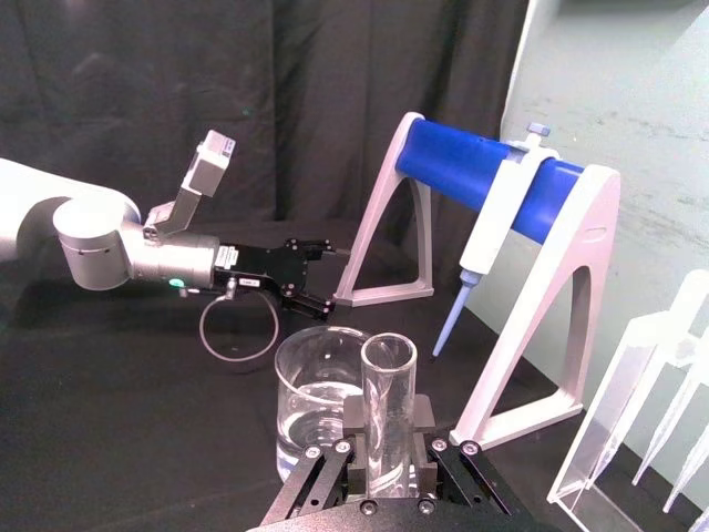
The 3D distance between the spot at pixel <236, 402> and the spot at pixel <466, 74> comes to 77.1 centimetres.
Looking through the camera, the spot at pixel <236, 402> is about 45.1 centimetres away.
The spot at pixel <495, 130> has a depth from the camera of 95.0 centimetres.
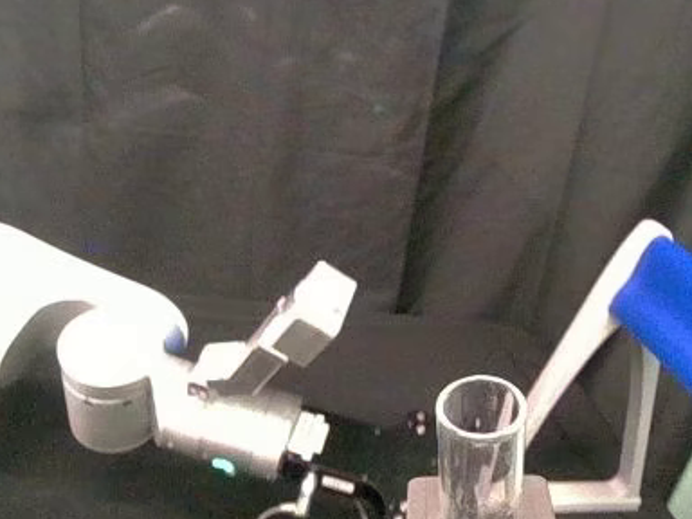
The 3D distance between the spot at pixel <164, 498> and the spot at pixel <159, 375> comes to 16.9 centimetres.
Looking through the camera, the spot at pixel <667, 47> is about 79.2 centimetres away.
The spot at pixel <164, 498> has a depth from the camera of 57.0 centimetres.
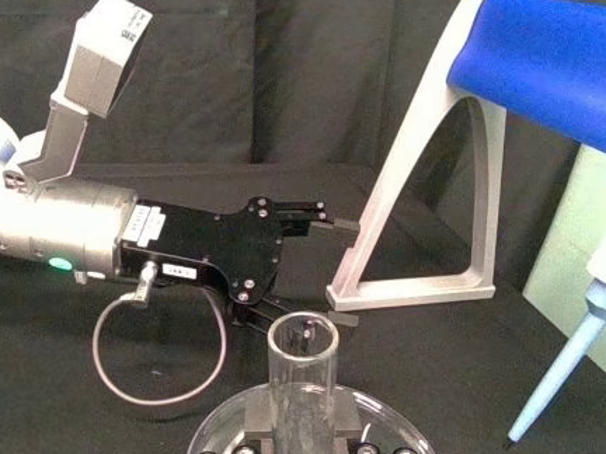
The 3D distance between the spot at pixel <331, 433> and the spot at pixel <80, 67> comes to 18.7 centimetres.
Looking through the camera, the spot at pixel <80, 67> is about 23.5 centimetres away.
The spot at pixel <379, 324> has a depth from the camera of 50.0 centimetres.
